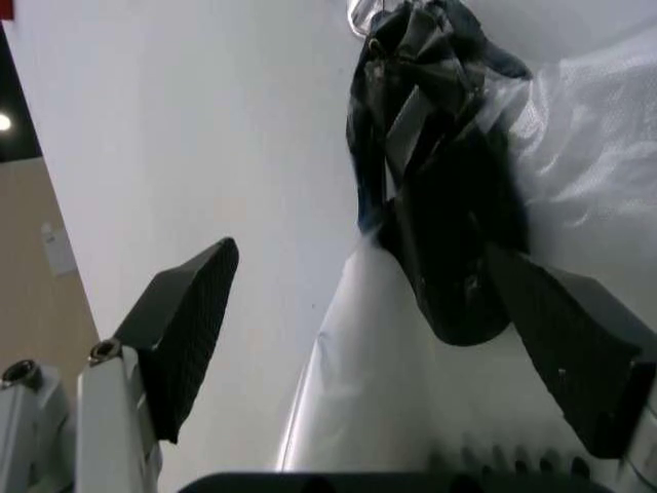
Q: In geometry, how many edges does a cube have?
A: Twelve edges.
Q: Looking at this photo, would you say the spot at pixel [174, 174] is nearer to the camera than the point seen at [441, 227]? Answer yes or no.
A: no
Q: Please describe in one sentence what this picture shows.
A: The picture shows a close view of a robotic gripper's two fingers over a white surface, with a crumpled, shiny dark item and a sheet of translucent plastic between and beneath them.
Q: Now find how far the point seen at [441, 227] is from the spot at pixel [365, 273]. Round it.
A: 5 cm
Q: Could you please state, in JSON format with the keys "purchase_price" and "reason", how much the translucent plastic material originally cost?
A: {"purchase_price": null, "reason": "The purchase price cannot be determined from the photograph."}
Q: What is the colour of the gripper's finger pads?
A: Black.
